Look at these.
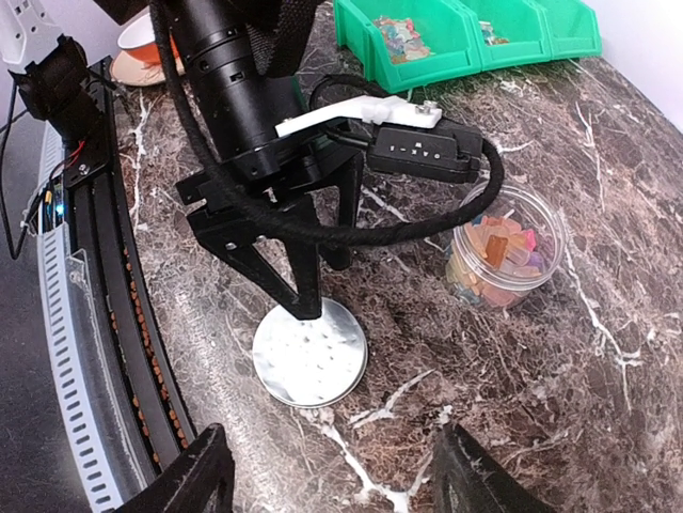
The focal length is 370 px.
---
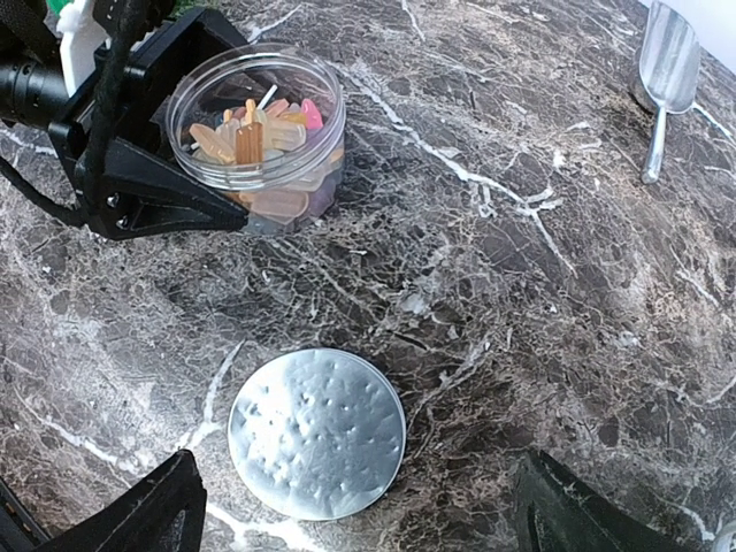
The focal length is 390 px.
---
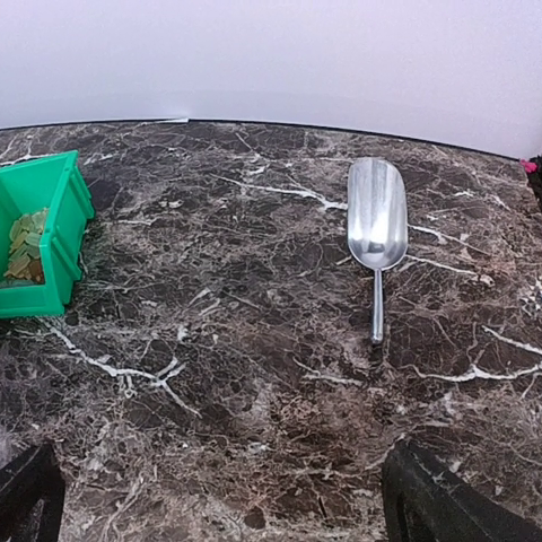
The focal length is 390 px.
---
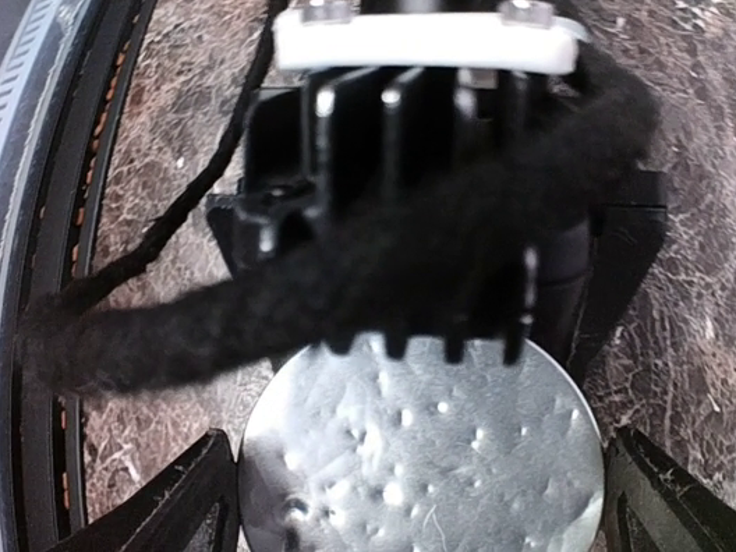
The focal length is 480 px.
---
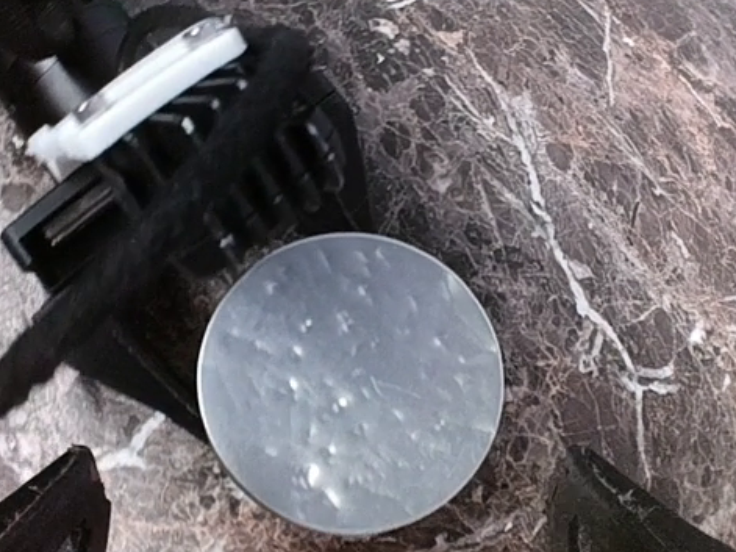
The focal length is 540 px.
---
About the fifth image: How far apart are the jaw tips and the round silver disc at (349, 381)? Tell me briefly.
It measures 41 millimetres.
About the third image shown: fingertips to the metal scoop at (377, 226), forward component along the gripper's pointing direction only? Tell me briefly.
245 millimetres.
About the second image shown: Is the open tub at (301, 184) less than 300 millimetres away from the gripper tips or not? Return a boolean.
true
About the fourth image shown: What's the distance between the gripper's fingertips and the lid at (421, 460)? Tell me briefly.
roughly 2 millimetres
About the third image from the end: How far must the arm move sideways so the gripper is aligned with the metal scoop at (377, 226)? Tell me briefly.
It comes to 137 millimetres to the right.
